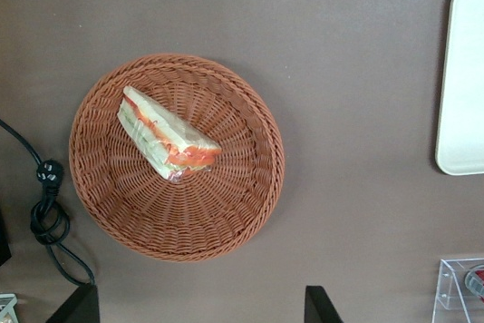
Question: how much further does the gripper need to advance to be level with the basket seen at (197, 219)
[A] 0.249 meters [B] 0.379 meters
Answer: B

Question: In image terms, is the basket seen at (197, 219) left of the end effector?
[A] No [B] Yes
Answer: B

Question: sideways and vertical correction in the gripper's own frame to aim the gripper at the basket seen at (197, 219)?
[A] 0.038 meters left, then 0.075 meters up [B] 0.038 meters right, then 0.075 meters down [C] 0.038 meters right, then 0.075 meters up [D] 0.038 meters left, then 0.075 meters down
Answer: D

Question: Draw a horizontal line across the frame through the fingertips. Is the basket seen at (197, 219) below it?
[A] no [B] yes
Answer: A

